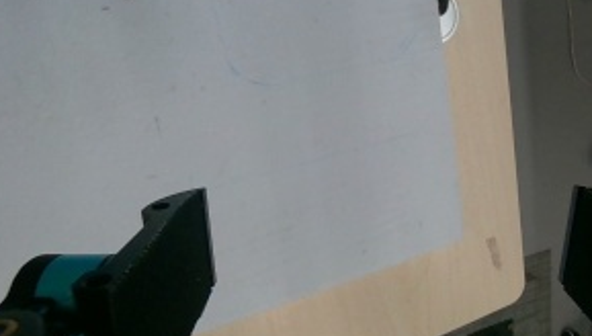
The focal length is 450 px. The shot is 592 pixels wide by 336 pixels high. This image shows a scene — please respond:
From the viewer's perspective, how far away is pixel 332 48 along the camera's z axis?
0.388 meters

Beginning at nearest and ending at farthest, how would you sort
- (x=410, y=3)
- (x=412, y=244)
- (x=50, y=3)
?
(x=50, y=3) → (x=410, y=3) → (x=412, y=244)

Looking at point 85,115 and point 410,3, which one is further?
point 410,3

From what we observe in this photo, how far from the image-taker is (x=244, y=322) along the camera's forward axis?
1.381ft

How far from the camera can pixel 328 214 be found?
409mm

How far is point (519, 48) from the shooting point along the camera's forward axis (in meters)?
1.242

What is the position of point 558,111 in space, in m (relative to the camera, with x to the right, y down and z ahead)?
(0.816, -0.176, 1.315)

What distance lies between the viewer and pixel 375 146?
1.356 ft

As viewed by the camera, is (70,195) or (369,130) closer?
(70,195)

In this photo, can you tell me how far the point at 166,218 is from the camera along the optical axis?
0.085 m

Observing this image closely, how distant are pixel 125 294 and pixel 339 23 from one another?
0.353 metres

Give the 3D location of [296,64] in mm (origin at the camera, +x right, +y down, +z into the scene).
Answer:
(1, -87, 381)

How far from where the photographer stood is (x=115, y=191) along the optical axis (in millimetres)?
356

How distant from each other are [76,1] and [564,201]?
1.480 m

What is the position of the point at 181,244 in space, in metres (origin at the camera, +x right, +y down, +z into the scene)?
(-0.022, 0.015, 0.089)

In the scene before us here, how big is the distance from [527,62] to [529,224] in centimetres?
50.1

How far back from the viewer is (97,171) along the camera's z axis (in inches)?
13.82

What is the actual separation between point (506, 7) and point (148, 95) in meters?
1.182

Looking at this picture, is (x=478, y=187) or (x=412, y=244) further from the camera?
(x=478, y=187)

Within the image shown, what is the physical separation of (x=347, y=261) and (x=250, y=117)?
0.163 meters

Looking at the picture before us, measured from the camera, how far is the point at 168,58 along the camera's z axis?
0.354 m

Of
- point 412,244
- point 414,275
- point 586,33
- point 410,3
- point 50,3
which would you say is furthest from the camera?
point 586,33

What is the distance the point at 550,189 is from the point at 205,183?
131.6 centimetres
